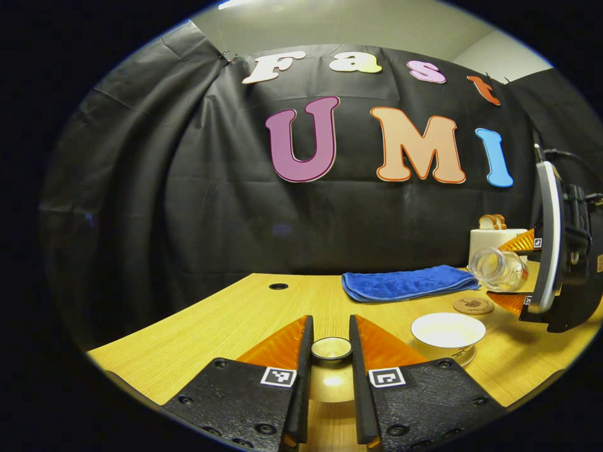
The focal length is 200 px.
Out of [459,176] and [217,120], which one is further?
[217,120]

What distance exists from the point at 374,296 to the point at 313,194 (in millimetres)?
419

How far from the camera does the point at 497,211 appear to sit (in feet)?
1.624

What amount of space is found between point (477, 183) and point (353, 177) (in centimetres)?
48.8

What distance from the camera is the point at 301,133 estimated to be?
2.162ft

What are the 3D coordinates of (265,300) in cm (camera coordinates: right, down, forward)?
(-9.1, 19.8, 44.5)

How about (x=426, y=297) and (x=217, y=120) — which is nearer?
(x=426, y=297)

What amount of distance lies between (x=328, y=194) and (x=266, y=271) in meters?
0.376

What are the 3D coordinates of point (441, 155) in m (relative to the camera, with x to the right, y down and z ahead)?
(0.486, -0.296, 0.547)

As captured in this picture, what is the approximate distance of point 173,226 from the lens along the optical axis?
609 millimetres

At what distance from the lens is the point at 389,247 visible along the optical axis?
2.013ft

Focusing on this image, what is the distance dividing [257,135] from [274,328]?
727 mm

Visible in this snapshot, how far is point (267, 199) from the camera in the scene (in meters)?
0.698

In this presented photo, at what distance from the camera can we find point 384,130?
0.585 m

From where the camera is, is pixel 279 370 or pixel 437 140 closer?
pixel 279 370

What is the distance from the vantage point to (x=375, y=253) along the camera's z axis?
2.054 feet

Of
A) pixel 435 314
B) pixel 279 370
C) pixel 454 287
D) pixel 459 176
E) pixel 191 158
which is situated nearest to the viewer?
pixel 279 370

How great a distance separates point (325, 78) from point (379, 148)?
18.17 inches

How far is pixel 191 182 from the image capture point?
2.117 feet

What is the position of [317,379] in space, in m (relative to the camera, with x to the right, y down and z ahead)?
(0.004, 0.091, 0.076)

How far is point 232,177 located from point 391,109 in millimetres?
662

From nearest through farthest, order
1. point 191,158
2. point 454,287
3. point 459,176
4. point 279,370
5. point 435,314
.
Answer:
point 279,370 → point 435,314 → point 454,287 → point 459,176 → point 191,158

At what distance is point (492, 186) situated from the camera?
0.500 meters
